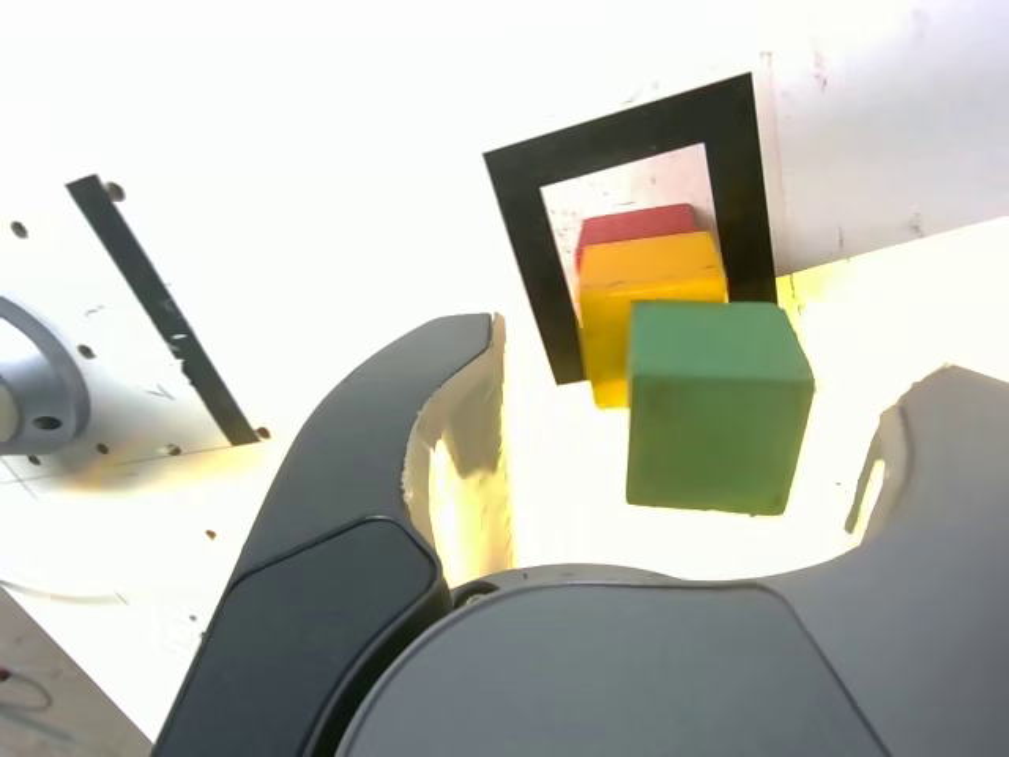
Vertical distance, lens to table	24 centimetres
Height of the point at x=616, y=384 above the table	8 centimetres
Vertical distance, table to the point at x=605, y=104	0 centimetres
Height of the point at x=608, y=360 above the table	8 centimetres
